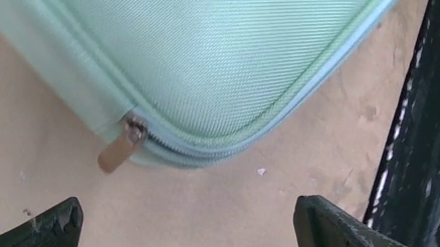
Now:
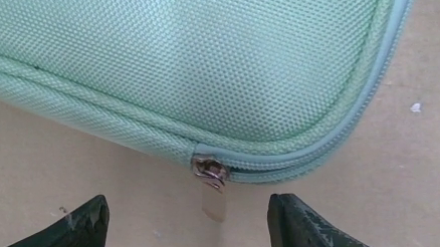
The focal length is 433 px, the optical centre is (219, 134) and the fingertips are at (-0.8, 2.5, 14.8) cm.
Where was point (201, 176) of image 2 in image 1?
[125, 130]
